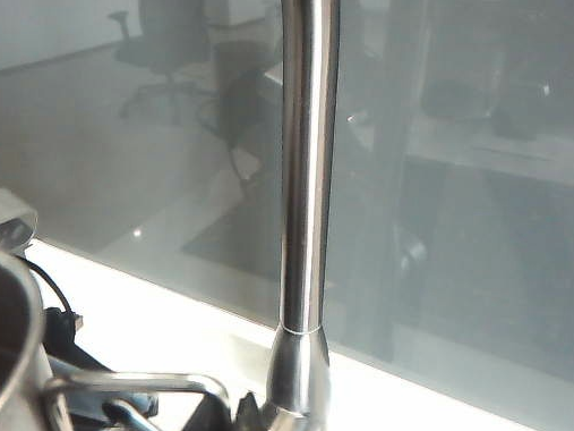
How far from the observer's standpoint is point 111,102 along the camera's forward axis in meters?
0.377

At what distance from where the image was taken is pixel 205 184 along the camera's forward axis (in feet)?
1.222

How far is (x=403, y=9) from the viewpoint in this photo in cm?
25.8

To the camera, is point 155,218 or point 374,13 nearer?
point 374,13

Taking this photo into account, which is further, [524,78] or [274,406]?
[274,406]

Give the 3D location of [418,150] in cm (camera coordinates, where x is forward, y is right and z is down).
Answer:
(28.8, 7.3, -3.6)

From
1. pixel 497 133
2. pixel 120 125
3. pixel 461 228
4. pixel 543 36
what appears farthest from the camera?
pixel 120 125

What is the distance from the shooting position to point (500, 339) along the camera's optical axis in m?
0.317

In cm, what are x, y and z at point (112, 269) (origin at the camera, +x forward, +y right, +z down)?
(47.8, -16.2, 5.0)

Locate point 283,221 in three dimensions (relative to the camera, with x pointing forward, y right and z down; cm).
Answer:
(26.1, -0.2, 0.3)

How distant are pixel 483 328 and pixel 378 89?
15.9 cm

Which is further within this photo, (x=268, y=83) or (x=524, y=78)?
(x=268, y=83)

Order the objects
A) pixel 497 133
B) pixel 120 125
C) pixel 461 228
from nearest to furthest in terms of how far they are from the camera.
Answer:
pixel 497 133
pixel 461 228
pixel 120 125

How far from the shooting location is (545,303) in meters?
0.294

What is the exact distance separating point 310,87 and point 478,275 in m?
0.160

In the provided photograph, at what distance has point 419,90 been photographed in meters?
0.273

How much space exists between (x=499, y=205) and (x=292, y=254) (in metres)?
0.116

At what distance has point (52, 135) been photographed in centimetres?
42.2

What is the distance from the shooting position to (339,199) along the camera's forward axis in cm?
32.7

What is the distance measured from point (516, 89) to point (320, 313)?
5.98 inches

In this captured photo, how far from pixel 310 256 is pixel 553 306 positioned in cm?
14.4

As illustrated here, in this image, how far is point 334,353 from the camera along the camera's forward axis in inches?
15.29

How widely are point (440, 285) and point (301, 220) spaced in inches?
4.60
